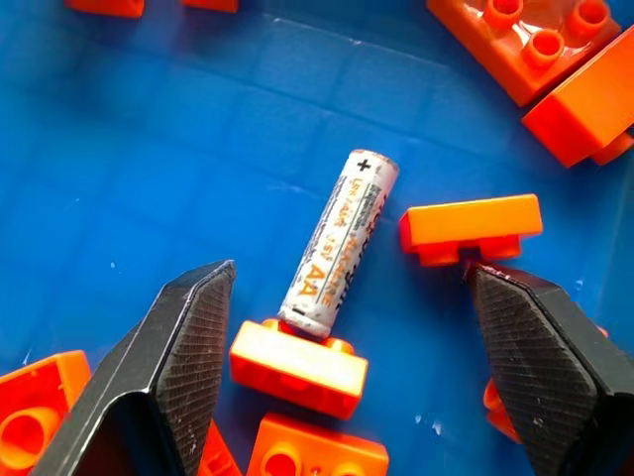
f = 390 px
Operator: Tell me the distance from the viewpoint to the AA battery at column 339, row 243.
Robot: 10.2 cm
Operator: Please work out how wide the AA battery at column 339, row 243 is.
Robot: 1.4 cm
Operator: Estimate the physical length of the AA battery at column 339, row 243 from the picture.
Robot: 5.1 cm
